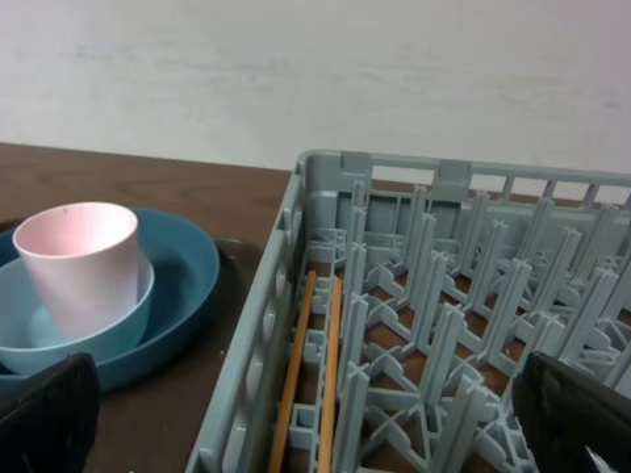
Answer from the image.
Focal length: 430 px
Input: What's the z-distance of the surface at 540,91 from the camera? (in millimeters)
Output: approx. 528 mm
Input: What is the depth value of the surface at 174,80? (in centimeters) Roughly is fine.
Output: approx. 58 cm
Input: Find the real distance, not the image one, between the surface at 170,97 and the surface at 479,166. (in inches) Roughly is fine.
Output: approx. 17 in
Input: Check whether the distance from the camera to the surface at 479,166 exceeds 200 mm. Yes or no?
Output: yes
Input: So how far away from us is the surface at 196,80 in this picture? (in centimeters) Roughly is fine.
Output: approx. 57 cm
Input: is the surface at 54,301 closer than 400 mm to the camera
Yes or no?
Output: yes
